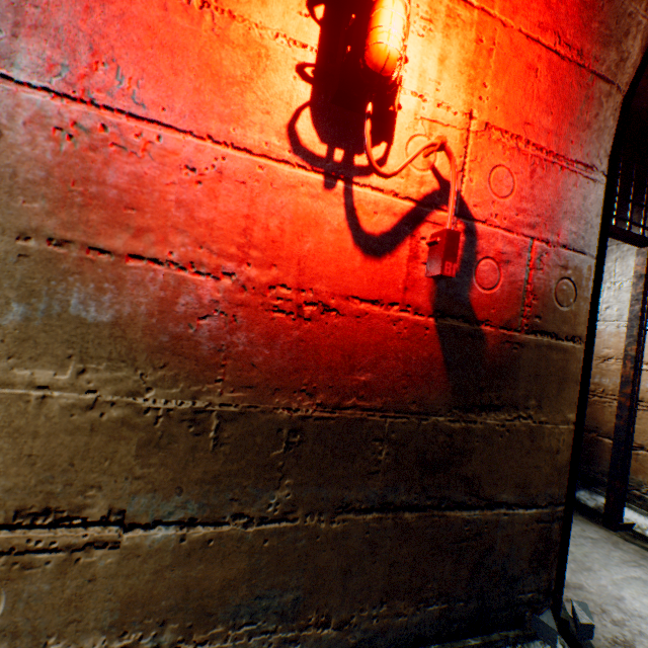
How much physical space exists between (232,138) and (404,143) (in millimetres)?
520

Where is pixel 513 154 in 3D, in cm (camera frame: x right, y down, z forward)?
(67, -60, 114)

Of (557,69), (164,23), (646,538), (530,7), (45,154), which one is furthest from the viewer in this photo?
(646,538)

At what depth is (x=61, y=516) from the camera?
0.75 m

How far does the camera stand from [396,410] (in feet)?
3.34

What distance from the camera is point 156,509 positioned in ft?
2.67

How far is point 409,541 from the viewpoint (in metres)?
1.04

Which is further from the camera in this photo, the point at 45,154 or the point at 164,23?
the point at 164,23

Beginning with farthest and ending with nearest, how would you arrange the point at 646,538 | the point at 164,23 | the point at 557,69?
the point at 646,538, the point at 557,69, the point at 164,23

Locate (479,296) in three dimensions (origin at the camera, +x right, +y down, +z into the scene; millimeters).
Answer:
(531, -95, 1107)

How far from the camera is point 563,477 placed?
4.15ft

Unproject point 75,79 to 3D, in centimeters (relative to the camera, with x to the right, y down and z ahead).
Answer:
(-57, -56, 74)

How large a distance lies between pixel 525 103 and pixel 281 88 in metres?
0.88

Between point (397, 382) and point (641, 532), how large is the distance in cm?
281

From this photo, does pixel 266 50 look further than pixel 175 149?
Yes

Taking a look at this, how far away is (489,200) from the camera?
1.11 metres

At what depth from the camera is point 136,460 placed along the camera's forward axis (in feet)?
2.62

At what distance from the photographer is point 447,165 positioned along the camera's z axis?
106cm

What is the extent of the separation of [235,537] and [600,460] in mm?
3233

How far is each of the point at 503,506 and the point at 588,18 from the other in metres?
1.79

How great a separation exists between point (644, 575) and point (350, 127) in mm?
2912

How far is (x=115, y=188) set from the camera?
771 millimetres
